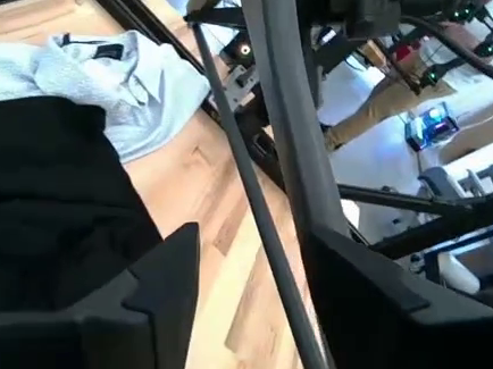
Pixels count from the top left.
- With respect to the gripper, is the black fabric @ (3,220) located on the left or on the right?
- Left
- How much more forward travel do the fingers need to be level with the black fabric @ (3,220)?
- 18.2cm
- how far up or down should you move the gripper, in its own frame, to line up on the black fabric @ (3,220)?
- Down: 8.5cm
